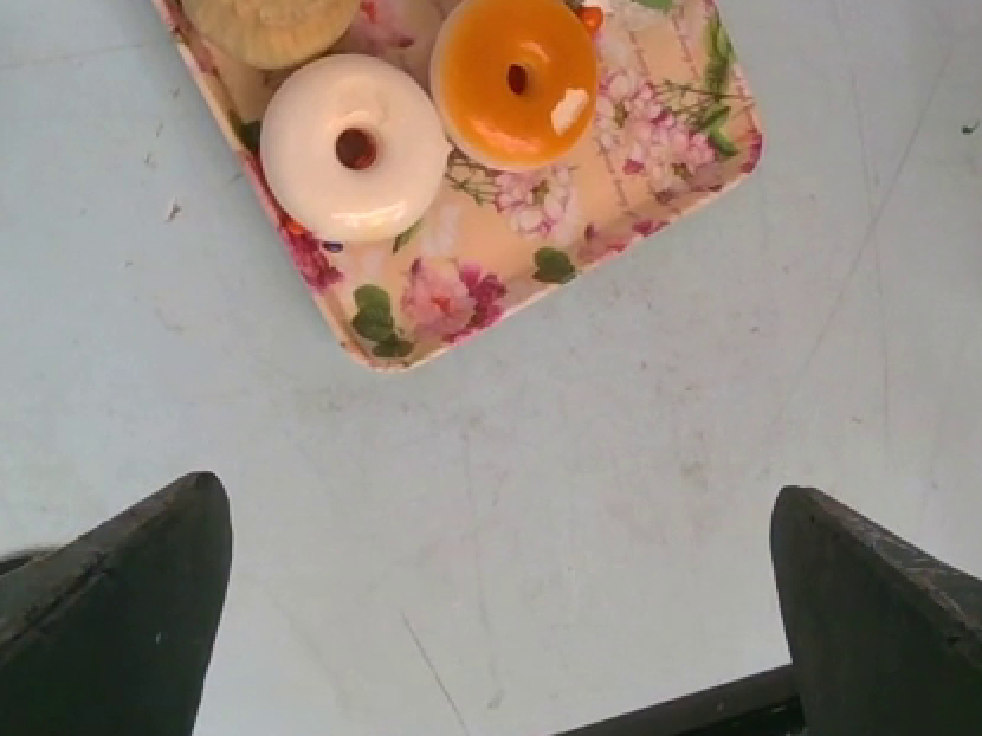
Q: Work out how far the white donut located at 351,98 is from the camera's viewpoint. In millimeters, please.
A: About 368mm from the camera.
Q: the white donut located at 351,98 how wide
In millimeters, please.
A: That'd be about 67mm.
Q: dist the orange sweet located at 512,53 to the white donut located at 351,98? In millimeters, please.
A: That's roughly 65mm.
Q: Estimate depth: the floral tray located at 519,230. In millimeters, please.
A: Its depth is about 429mm.
